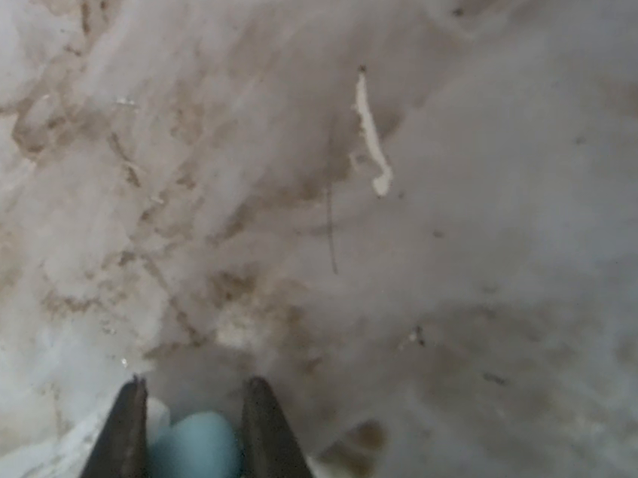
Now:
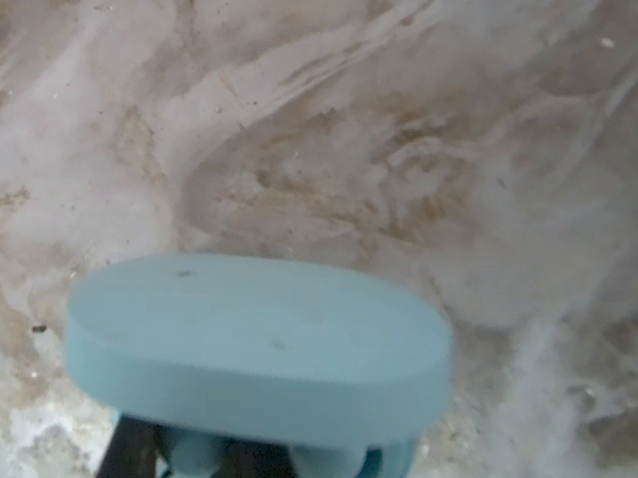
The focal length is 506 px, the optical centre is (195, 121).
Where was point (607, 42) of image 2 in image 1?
hidden
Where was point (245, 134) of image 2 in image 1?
out of view
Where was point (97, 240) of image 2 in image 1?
out of view
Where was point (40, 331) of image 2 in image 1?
out of view
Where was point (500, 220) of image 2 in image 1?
out of view
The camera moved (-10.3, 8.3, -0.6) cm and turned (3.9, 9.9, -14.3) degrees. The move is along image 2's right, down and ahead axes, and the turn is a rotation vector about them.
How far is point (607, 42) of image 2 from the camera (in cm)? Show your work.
Match in image 1: hidden, so can't triangulate
Depth ≈ 9.9 cm
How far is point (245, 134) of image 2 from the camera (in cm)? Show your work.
Match in image 1: out of view, so can't triangulate
Depth ≈ 11.5 cm
